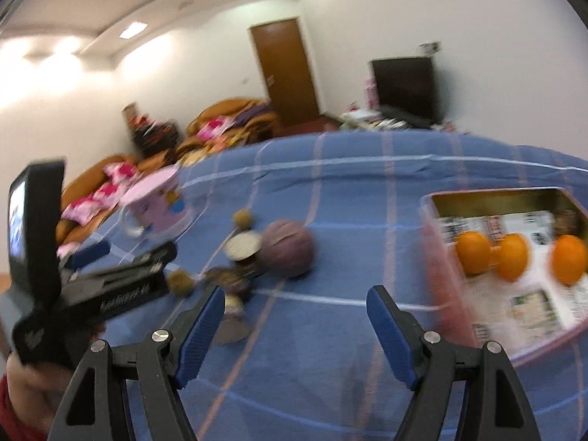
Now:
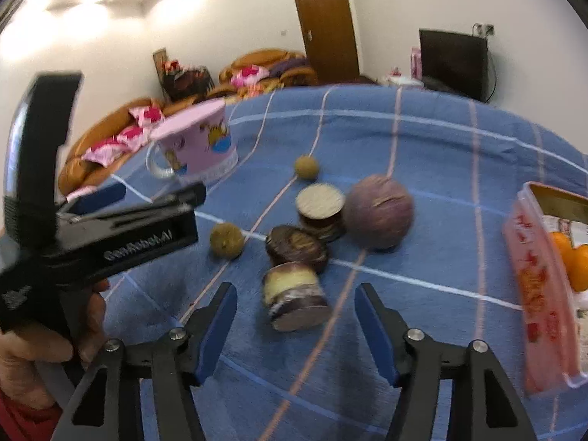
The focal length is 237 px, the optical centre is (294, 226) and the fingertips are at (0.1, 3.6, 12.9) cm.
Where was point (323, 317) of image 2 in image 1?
[246, 332]
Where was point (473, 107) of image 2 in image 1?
[388, 137]
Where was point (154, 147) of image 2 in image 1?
[124, 211]
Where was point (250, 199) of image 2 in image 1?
[201, 249]
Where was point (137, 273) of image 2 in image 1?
[121, 317]
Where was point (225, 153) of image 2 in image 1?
[181, 212]
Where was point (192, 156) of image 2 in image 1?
[155, 216]
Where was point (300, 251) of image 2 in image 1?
[228, 286]
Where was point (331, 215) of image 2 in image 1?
[248, 256]
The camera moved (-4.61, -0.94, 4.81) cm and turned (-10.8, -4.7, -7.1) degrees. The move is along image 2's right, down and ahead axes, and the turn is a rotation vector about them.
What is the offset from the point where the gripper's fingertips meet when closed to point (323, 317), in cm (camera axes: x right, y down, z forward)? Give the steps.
Same point in image 1: (246, 332)
Lens distortion: too large to triangulate
Estimated depth ~ 12.1 cm
Right of the camera ~ 1.6 cm
Down from the camera ~ 5.0 cm
Offset = (right, down, depth) - fingertips = (1.6, 5.0, 12.1) - (0.1, 3.6, 12.9) = (1.5, 1.4, -0.8) cm
Would closing now pinch that exact spot? maybe
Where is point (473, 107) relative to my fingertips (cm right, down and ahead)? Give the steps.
Same point in image 1: (388, 137)
Lens distortion: too large to triangulate
Estimated depth ~ 18.0 cm
Right of the camera ~ 19.9 cm
Down from the camera ~ -13.1 cm
Offset = (right, down, depth) - fingertips = (19.9, -13.1, 18.0) - (0.1, 3.6, 12.9) = (19.8, -16.7, 5.1) cm
Would closing now pinch that exact spot? no
